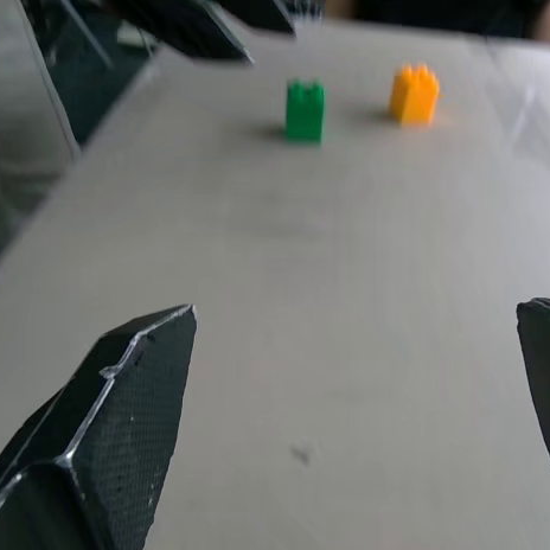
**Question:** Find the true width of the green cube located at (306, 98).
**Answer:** Just about 3.0 centimeters.

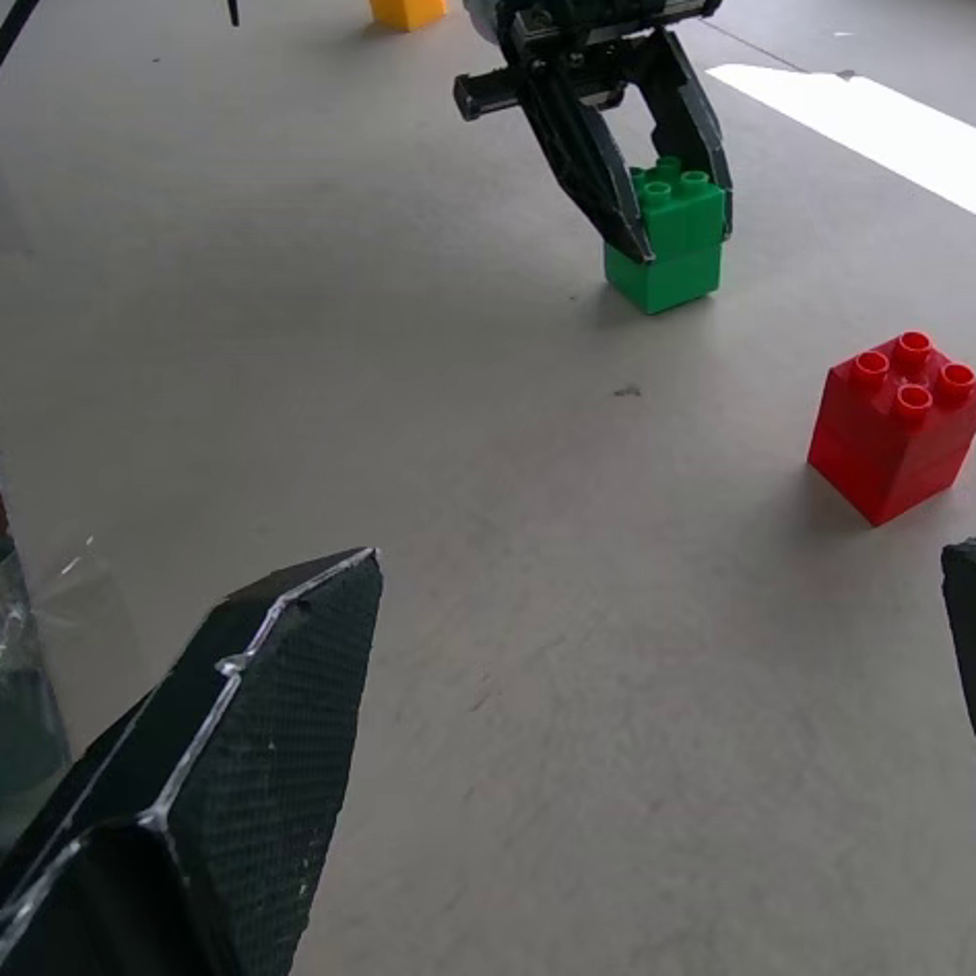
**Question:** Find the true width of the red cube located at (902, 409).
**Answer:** Just about 4.7 centimeters.

